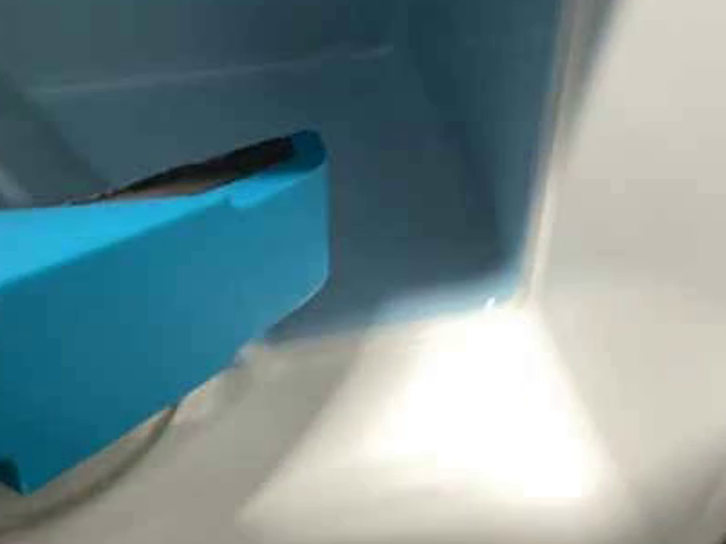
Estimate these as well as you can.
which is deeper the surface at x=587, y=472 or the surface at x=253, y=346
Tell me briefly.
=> The surface at x=253, y=346.
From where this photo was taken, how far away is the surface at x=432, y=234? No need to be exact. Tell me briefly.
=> About 22 centimeters.
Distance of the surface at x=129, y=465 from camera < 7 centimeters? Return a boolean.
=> False
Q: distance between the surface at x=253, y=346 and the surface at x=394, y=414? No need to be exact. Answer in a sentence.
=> My estimate is 4 centimeters.
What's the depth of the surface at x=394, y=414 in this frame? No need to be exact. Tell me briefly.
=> 18 centimeters or so.
